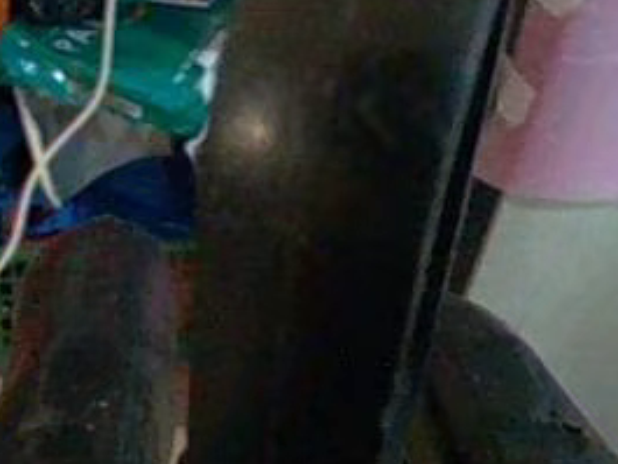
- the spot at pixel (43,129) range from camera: 84.5cm
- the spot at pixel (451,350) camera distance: 7.8cm
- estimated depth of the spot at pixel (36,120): 84.1cm
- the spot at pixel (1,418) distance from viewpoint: 6.5cm
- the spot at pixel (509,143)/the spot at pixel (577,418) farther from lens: the spot at pixel (509,143)
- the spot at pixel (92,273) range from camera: 8.1cm
